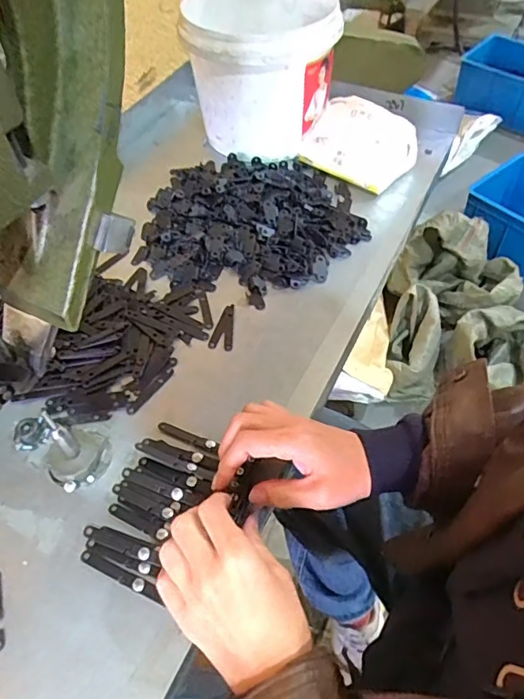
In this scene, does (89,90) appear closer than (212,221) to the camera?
Yes

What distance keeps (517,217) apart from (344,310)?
4.309 ft

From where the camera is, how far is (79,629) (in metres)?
0.352

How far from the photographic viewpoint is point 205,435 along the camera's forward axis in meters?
0.434

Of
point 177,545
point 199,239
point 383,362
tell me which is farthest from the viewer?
point 383,362

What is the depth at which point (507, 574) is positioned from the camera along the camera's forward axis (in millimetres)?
251

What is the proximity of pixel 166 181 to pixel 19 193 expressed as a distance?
1.441 feet

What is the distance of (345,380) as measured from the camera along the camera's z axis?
1272mm

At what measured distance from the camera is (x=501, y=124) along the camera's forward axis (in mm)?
2024

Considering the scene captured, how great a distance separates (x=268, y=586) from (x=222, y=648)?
4.2cm

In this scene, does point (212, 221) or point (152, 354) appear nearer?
point (152, 354)

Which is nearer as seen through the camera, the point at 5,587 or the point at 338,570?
the point at 5,587

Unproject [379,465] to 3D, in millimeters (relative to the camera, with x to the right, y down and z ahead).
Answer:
(85, 84, 378)

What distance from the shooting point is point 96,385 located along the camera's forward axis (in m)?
0.466

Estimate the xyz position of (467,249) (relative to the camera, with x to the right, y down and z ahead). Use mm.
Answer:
(565, -275, 1422)

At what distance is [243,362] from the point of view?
0.482m

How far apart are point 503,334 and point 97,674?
50.01 inches

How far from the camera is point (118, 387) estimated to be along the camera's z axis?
46.6cm

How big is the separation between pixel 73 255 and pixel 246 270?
0.273 meters

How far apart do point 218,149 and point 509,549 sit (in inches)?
23.15

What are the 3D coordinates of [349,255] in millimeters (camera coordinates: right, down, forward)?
(94, -102, 560)

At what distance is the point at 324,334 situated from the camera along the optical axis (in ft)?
1.635

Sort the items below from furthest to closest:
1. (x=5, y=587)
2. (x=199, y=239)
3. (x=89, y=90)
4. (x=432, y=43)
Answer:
(x=432, y=43) → (x=199, y=239) → (x=5, y=587) → (x=89, y=90)
